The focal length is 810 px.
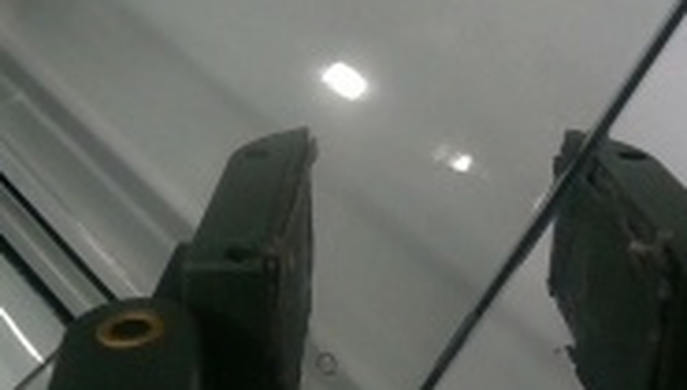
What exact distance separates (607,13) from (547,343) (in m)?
0.085

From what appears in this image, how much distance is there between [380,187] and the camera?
0.598 ft

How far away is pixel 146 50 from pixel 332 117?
0.054m

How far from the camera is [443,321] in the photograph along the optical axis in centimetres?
16.6

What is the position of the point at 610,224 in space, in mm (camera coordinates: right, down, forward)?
(29, 3, 87)

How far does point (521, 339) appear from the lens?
6.49 inches

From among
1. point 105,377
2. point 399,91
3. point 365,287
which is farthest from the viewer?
point 399,91

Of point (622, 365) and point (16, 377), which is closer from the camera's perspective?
point (622, 365)

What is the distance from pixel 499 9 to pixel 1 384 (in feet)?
0.474

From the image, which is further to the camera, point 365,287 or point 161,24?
point 161,24

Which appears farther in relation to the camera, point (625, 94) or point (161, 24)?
point (161, 24)

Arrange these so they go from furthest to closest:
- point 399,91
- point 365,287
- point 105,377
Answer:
point 399,91 → point 365,287 → point 105,377

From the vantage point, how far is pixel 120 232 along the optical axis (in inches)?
7.39

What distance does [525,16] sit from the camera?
199 mm

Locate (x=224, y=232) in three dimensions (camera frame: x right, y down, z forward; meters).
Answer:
(-0.011, 0.004, 0.078)

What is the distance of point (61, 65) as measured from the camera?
0.211 m

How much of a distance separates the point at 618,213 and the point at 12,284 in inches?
5.69

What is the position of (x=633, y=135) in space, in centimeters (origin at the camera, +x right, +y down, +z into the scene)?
(6.6, -1.4, 18.3)

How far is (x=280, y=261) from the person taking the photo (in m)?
0.077

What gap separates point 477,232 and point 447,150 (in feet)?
0.070

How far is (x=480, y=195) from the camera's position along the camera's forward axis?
6.99 inches

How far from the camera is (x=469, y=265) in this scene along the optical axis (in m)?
0.171

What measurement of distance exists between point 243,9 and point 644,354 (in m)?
0.158
